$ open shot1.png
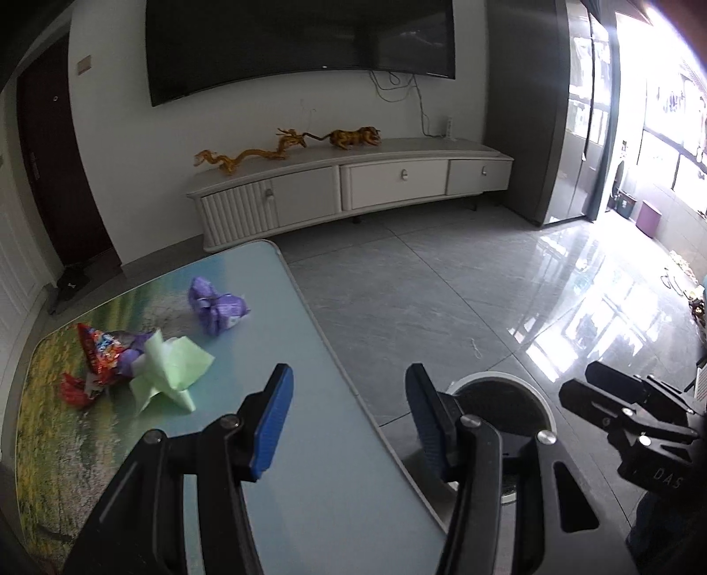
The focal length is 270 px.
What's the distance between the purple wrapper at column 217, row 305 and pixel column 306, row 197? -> 0.935 m.
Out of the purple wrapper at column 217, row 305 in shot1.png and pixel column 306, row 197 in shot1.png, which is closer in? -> The purple wrapper at column 217, row 305 in shot1.png.
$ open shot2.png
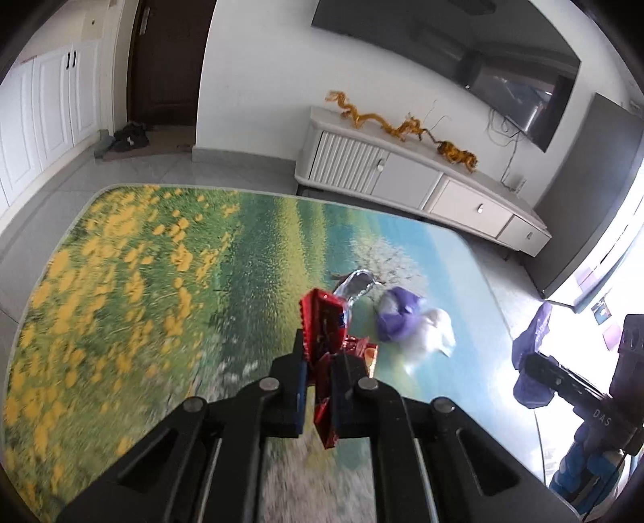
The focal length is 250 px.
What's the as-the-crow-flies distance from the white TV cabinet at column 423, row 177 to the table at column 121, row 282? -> 1.131 m.
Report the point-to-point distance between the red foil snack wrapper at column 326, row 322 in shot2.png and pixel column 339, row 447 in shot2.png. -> 0.107 m.
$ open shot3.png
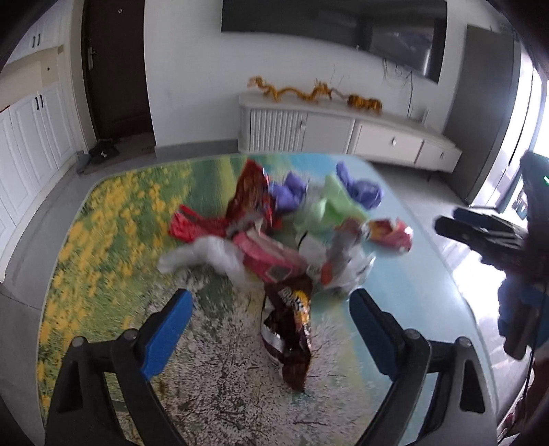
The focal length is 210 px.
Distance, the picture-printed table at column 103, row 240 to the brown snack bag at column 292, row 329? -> 0.271 m.
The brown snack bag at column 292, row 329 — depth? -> 0.153 m.
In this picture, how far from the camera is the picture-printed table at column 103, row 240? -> 0.226 m.
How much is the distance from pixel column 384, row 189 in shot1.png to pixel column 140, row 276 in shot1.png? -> 1.389 m.
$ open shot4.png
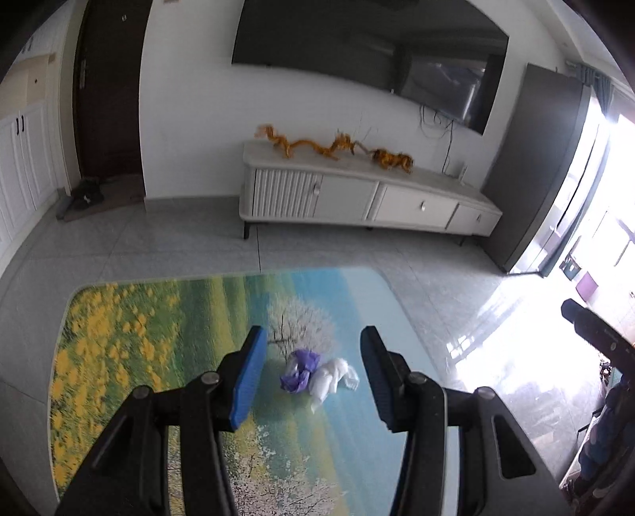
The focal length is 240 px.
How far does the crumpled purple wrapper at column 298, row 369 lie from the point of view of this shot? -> 0.261 m.
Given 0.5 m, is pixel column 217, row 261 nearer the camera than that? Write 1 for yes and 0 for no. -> 0
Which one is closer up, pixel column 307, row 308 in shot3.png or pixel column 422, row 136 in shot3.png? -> Pixel column 307, row 308 in shot3.png.
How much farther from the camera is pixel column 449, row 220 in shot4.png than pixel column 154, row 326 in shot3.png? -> 1.306 m.
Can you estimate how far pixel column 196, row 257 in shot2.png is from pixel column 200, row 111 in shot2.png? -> 1.235 m.
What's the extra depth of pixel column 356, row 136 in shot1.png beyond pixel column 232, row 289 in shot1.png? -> 0.791 m.
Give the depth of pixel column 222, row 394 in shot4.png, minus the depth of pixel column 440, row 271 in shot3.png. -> -0.154 m.
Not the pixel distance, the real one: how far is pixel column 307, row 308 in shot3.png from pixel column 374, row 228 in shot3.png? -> 0.149 m.
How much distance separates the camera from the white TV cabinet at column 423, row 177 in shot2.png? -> 0.990 m.
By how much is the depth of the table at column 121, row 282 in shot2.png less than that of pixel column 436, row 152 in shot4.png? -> 1.157 m.
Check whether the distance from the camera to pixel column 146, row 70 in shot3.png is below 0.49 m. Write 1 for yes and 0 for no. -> 0
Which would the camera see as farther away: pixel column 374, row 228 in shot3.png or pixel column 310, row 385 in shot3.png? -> Pixel column 374, row 228 in shot3.png.
